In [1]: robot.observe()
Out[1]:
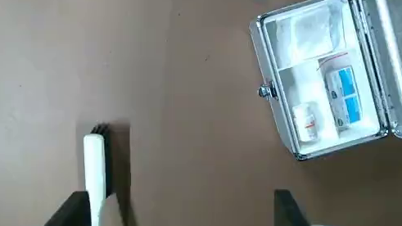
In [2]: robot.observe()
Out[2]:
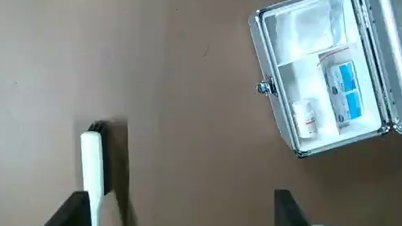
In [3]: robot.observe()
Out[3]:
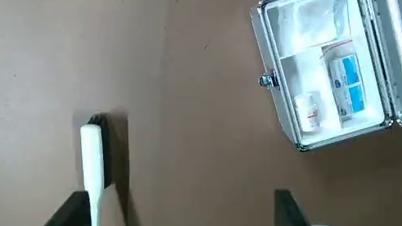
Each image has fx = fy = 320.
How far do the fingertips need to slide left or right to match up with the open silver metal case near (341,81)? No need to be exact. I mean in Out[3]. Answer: 231 millimetres to the right
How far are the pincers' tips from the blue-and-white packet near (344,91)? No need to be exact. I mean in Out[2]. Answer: about 438 millimetres
